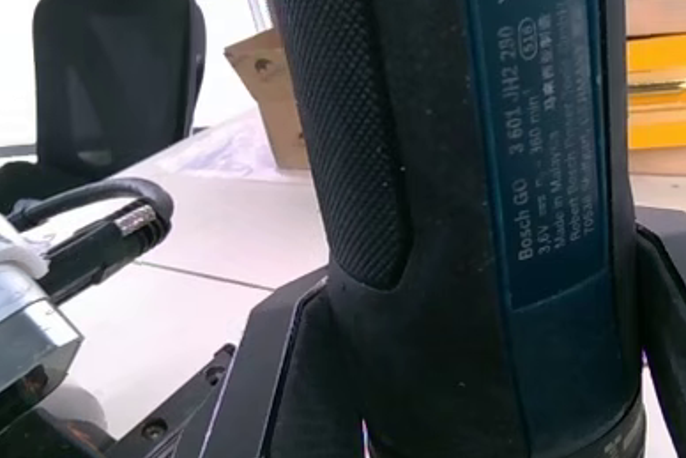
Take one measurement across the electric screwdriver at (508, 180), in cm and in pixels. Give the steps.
Real span ≈ 3.3 cm
Edge pixels: (315, 189), (626, 175)
Apparent span = √((626 - 315)² + (189 - 175)²) = 311 px
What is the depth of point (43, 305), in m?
0.101
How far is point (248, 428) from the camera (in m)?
0.066
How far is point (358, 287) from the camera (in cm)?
7.5
